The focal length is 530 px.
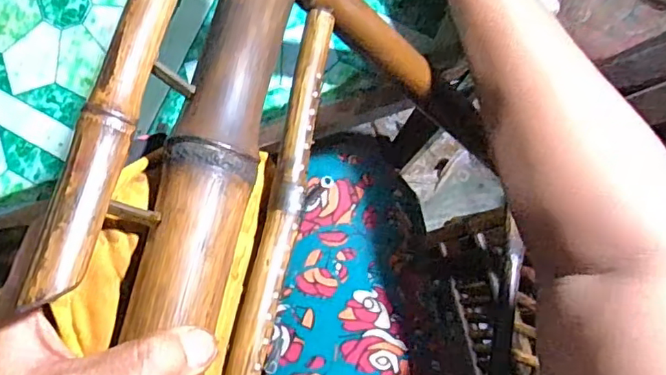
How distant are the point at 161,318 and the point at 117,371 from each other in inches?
1.19

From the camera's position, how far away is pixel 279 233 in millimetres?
275

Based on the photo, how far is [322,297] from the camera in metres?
0.433

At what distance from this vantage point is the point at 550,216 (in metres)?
0.308

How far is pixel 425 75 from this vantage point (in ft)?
1.234

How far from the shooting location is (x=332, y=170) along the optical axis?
0.478m

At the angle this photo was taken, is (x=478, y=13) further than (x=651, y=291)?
Yes

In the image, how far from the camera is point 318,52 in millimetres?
308

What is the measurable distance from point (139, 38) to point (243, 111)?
5.5 cm

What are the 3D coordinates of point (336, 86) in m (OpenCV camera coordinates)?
(0.001, -0.073, 0.391)

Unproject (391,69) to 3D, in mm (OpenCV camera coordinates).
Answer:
(38, -80, 367)

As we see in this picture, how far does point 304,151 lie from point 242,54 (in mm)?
67

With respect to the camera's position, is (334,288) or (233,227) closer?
(233,227)

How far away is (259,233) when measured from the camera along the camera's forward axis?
28.0 centimetres

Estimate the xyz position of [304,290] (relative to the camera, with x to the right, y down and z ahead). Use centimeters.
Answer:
(-2.5, 8.5, 43.8)

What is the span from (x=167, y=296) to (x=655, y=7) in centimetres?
78.2

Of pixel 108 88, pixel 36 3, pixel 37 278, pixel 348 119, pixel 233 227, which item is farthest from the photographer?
pixel 348 119

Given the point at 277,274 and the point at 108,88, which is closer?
the point at 108,88

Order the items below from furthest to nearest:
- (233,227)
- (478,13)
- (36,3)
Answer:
1. (36,3)
2. (478,13)
3. (233,227)

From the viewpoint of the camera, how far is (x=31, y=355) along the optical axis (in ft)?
0.611

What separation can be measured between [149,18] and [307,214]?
0.873 ft

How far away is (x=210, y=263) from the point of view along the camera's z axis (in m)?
0.224

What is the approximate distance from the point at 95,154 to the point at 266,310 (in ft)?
0.370
